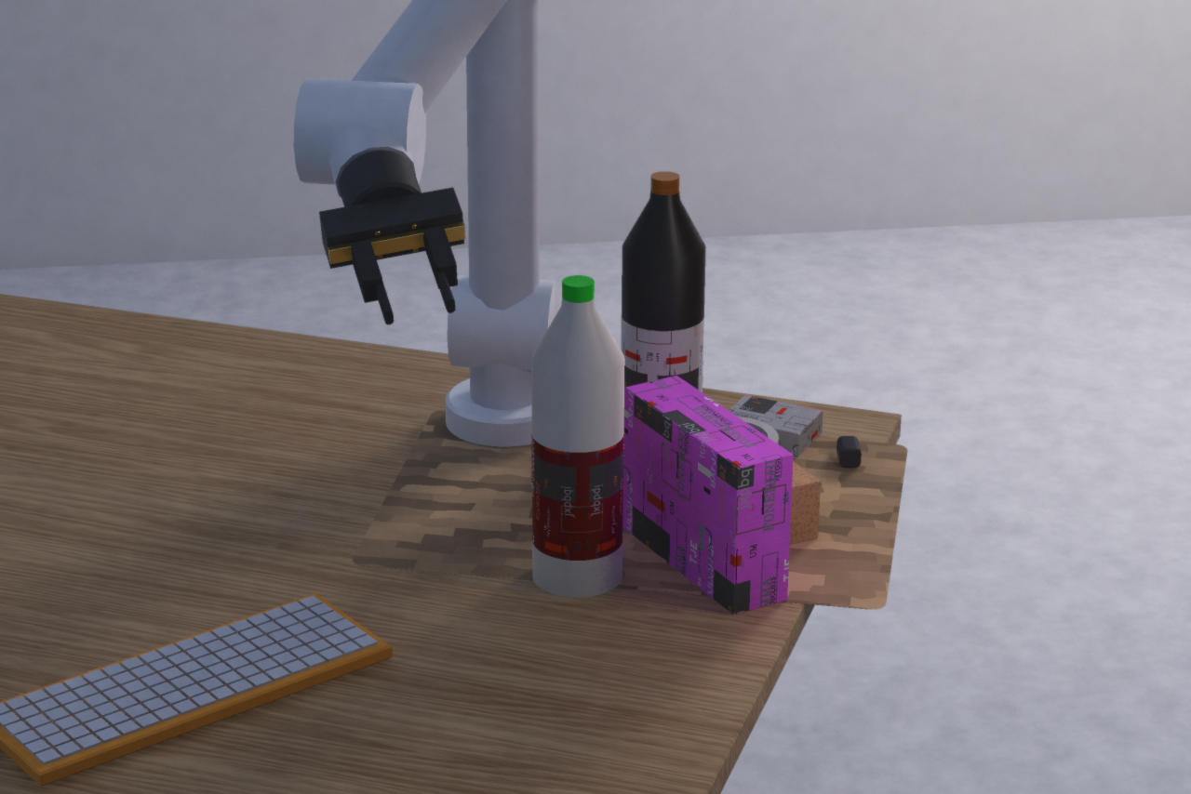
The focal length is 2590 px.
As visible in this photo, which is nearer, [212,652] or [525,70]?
[212,652]

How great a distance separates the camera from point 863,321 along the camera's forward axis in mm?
4919

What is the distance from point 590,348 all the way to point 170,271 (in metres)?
2.86

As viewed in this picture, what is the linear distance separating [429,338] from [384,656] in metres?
2.47

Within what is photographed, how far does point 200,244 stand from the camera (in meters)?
5.18

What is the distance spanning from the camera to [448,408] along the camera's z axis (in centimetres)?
282.2

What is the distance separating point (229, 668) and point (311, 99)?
54.1 centimetres

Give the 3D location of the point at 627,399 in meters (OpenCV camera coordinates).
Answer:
(0.032, 0.002, 2.567)

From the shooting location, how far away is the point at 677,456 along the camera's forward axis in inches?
98.41

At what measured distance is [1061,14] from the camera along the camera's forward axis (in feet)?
17.17

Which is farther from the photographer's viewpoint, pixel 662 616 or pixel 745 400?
pixel 745 400

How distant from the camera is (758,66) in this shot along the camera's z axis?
17.023 ft

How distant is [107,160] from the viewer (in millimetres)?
5078

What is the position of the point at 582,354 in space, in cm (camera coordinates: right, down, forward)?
(-1.3, -3.9, 240.4)

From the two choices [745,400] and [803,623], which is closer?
[803,623]

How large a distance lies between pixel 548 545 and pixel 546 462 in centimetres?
8.8

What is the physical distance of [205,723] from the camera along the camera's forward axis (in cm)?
227.6

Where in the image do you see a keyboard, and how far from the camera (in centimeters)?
(182, 687), 230.8 centimeters
